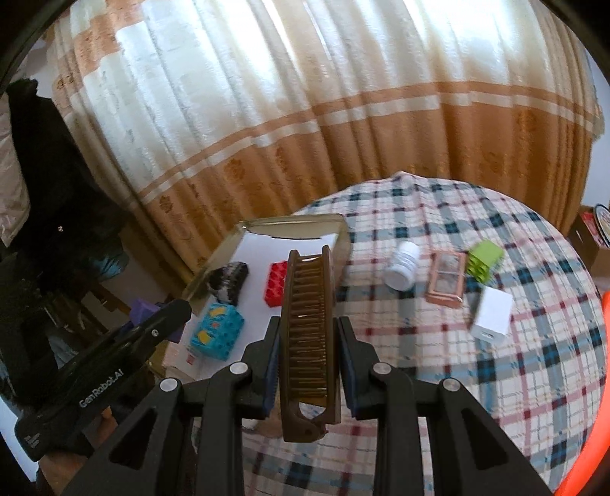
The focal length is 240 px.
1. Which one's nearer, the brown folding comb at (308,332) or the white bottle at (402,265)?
Pretty sure it's the brown folding comb.
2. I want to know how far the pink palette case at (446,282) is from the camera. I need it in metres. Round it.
I'd estimate 0.23 metres.
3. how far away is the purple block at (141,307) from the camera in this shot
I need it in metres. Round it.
Somewhere near 0.14 metres.
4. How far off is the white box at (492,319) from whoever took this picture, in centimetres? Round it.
Maybe 17 centimetres.
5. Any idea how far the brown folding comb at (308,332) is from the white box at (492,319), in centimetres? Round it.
Roughly 19 centimetres.
